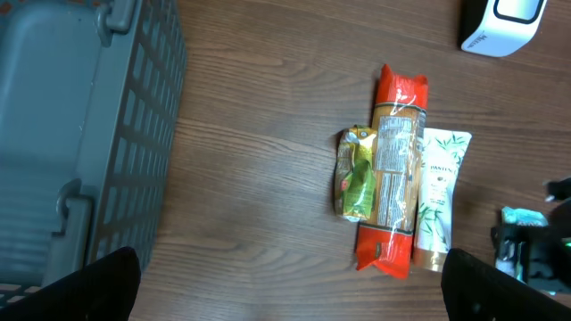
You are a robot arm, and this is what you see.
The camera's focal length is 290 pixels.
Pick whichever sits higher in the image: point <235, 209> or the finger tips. Point <235, 209>.
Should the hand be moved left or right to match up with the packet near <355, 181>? Right.
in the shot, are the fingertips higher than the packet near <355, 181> Nope.
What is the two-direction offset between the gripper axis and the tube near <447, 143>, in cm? Right: 24.5cm, down: 9.7cm.
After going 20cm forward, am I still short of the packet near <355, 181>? Yep.
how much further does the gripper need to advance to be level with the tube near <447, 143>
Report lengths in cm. 33.8cm.
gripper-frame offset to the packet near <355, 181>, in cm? Right: 9.2cm, down: 12.5cm, forward: 26.9cm.
